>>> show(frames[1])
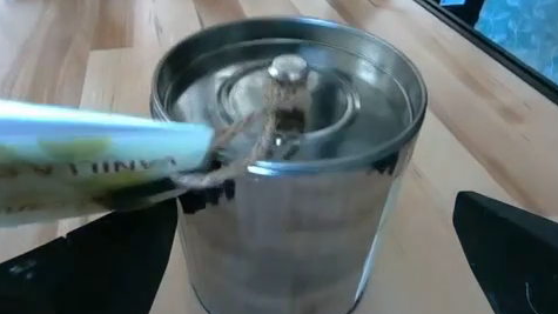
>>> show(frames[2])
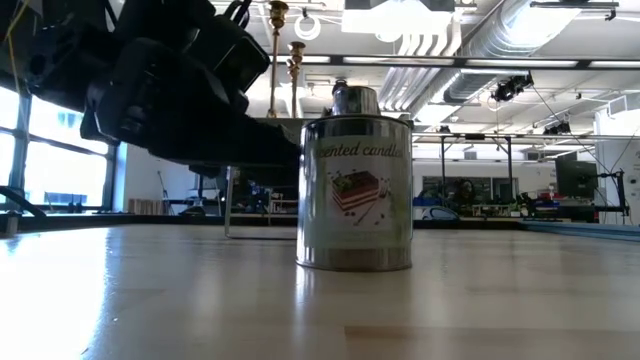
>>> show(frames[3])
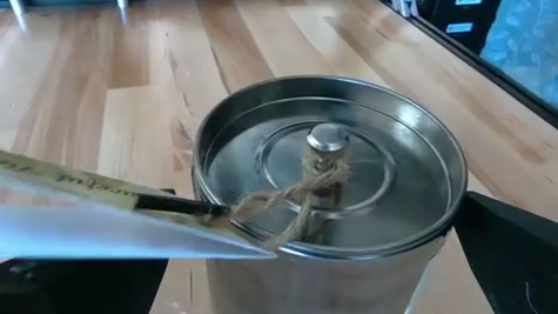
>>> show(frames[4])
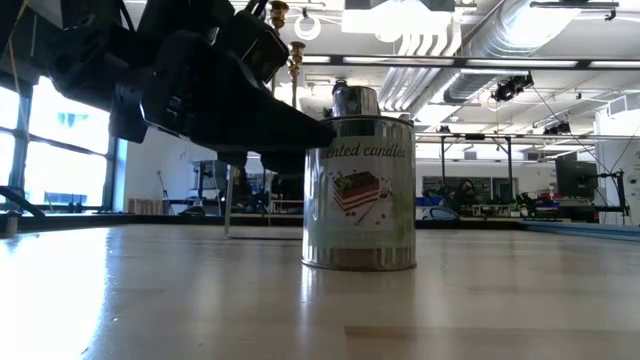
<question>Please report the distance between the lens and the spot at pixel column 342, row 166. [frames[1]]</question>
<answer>0.080 m</answer>
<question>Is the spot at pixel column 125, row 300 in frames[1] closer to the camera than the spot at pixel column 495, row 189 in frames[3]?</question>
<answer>yes</answer>
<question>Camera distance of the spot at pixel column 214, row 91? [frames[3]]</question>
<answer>0.297 m</answer>
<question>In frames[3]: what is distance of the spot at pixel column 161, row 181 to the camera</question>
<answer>0.219 m</answer>
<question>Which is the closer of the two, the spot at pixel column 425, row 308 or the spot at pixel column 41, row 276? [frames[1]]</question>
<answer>the spot at pixel column 41, row 276</answer>
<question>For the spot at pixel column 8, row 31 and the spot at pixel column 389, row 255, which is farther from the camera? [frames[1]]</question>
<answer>the spot at pixel column 8, row 31</answer>
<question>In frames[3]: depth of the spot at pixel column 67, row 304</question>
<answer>0.062 m</answer>
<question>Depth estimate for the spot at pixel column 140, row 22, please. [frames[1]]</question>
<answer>0.331 m</answer>
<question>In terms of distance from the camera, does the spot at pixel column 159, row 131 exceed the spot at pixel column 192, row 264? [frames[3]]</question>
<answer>yes</answer>
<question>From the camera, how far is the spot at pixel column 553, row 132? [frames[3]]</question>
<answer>0.269 m</answer>
